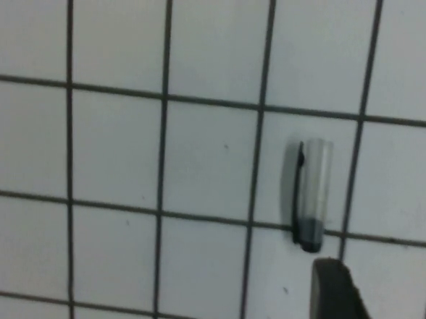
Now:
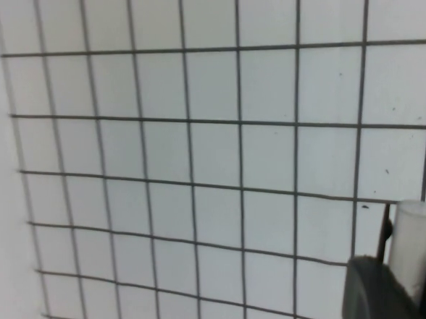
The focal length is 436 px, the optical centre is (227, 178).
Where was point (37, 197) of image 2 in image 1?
out of view
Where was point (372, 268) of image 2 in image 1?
on the gripper
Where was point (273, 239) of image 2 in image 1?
out of view
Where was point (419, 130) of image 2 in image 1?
[330, 237]
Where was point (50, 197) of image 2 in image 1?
out of view
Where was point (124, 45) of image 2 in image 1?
out of view
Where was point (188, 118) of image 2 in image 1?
out of view
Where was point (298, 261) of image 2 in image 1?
out of view
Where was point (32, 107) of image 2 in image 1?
out of view
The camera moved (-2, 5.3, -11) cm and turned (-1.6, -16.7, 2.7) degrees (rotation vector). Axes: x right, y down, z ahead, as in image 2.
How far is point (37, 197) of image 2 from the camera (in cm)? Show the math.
Match in image 1: out of view, so can't triangulate
Depth by eye ≈ 47.8 cm
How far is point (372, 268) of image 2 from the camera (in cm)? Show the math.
Match in image 1: it moves with the camera, so can't triangulate
Depth by eye ≈ 10.3 cm
